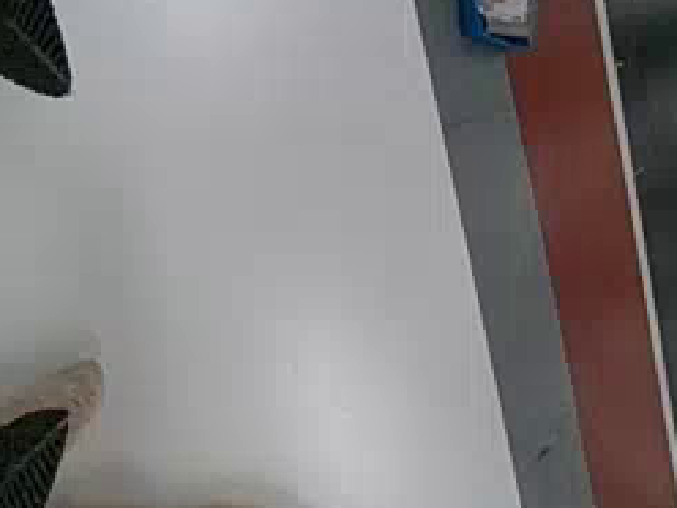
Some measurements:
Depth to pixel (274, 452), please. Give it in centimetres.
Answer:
39.3 cm
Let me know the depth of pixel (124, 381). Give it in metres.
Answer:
0.326 m
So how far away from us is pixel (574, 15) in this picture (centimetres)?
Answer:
251.0 cm
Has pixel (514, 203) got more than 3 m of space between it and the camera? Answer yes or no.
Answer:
No
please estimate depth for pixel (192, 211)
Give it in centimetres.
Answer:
35.7 cm
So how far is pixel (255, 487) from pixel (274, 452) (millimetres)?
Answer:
25 mm
